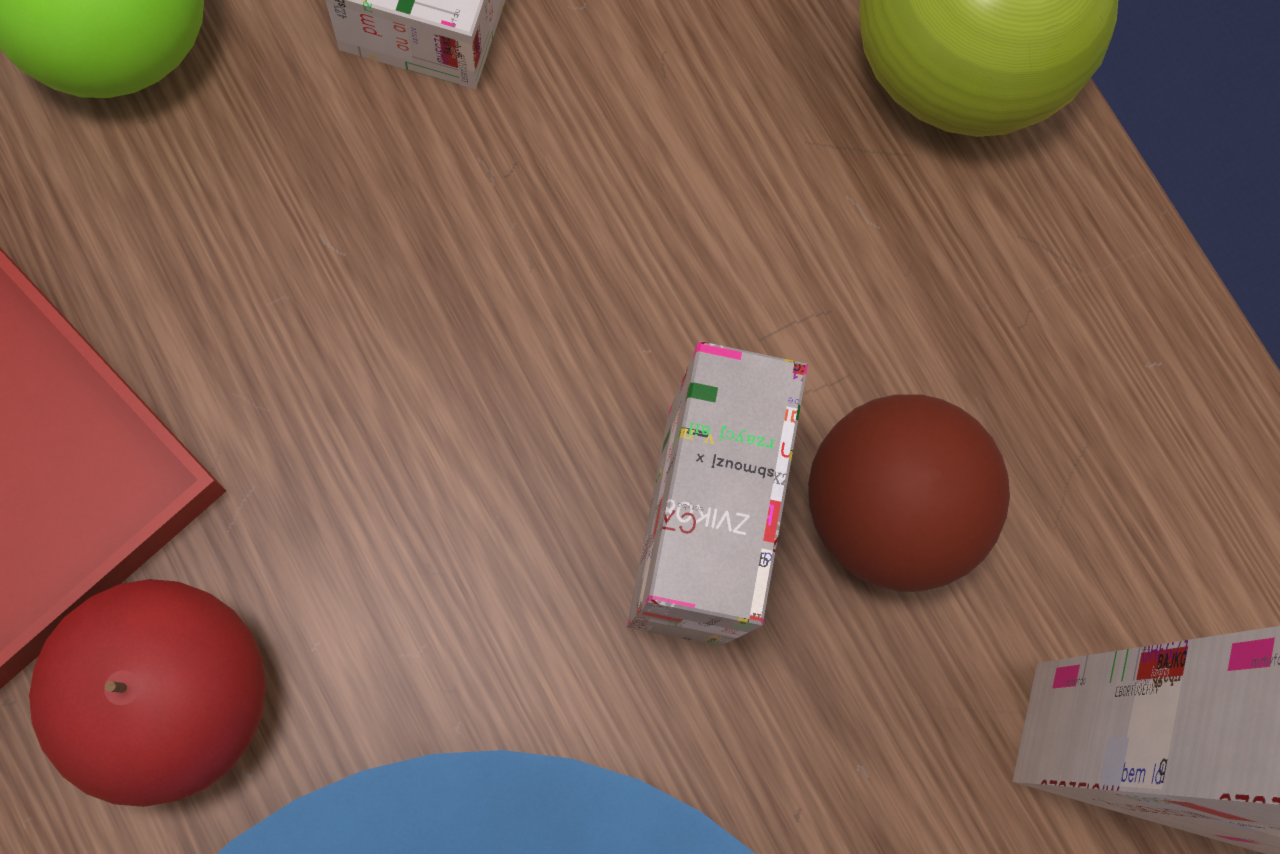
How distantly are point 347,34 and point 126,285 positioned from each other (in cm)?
10.3

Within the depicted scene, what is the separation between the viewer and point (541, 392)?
1.429 ft

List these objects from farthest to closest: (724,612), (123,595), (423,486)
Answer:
(423,486) → (123,595) → (724,612)

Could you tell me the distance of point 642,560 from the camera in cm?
41.0

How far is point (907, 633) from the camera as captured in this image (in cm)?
42.8

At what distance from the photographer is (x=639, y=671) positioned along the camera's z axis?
1.377 ft

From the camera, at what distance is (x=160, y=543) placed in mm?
413

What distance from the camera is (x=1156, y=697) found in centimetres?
33.8

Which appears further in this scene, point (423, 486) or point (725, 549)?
point (423, 486)

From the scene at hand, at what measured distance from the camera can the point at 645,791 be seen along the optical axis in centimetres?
39.2

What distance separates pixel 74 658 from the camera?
358mm

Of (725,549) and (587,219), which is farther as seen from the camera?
(587,219)

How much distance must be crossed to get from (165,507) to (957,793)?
0.812 ft

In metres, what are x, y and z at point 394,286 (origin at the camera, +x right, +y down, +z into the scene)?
(-0.076, -0.043, 0.439)

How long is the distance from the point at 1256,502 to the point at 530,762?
24.0cm

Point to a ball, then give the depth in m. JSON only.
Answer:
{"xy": [909, 492], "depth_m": 0.380}

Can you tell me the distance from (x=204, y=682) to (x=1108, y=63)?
1344 millimetres

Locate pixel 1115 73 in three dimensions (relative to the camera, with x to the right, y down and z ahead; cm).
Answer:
(49.5, -36.8, 147.8)
